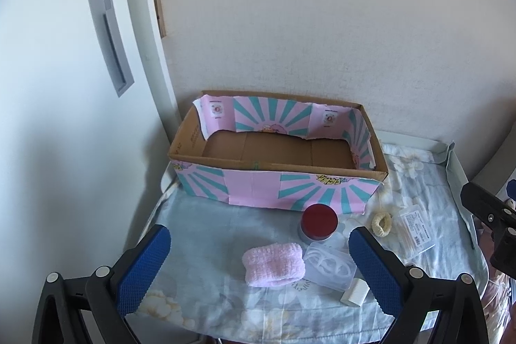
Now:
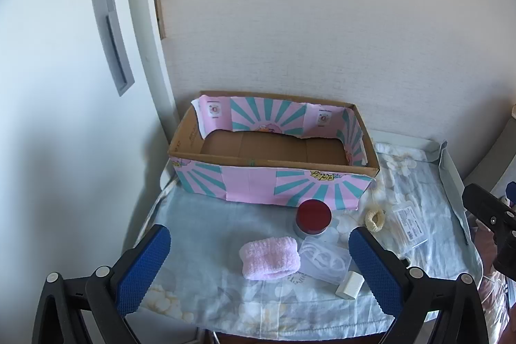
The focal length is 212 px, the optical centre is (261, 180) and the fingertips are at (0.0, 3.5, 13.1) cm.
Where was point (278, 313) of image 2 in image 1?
[282, 320]
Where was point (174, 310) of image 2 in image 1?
[174, 316]
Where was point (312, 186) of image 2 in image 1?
[318, 190]
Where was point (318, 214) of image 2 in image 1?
[324, 218]
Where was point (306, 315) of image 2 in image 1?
[310, 323]
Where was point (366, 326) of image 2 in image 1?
[370, 334]
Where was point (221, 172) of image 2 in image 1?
[223, 175]
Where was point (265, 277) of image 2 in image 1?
[268, 284]
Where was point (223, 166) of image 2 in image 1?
[226, 170]
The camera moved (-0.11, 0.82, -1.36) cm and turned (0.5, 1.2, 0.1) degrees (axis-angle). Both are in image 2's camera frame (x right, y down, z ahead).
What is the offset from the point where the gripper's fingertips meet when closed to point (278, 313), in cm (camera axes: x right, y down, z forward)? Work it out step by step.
Same point in image 1: (282, 320)
Lens distortion: too large to triangulate
Depth ≈ 26.6 cm
Right of the camera ≈ 2.6 cm
Down from the camera ≈ 19.5 cm
From the fingertips = (right, down, depth) - fingertips = (2.6, 19.5, 26.6) - (0.0, 3.5, 13.1) = (2.6, 16.0, 13.5) cm
Between the fingers? no
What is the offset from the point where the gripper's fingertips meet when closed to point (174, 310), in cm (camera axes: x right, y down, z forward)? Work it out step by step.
Same point in image 1: (174, 316)
Lens distortion: too large to triangulate
Depth ≈ 26.0 cm
Right of the camera ≈ -13.5 cm
Down from the camera ≈ 20.0 cm
From the fingertips = (right, down, depth) - fingertips = (-13.5, 20.0, 26.0) - (0.0, 3.5, 13.1) = (-13.5, 16.5, 12.9) cm
Between the fingers? no
